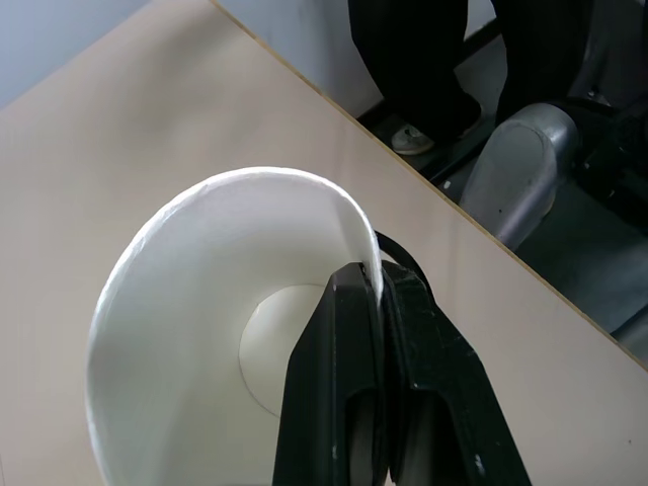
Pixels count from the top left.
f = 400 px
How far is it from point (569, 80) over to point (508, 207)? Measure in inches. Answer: 13.7 inches
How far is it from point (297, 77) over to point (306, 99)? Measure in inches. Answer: 1.3 inches
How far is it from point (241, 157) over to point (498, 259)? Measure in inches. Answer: 8.8 inches
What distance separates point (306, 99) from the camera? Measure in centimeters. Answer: 35.6 centimeters
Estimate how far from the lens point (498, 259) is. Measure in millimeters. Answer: 254 millimeters
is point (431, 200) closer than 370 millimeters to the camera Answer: yes
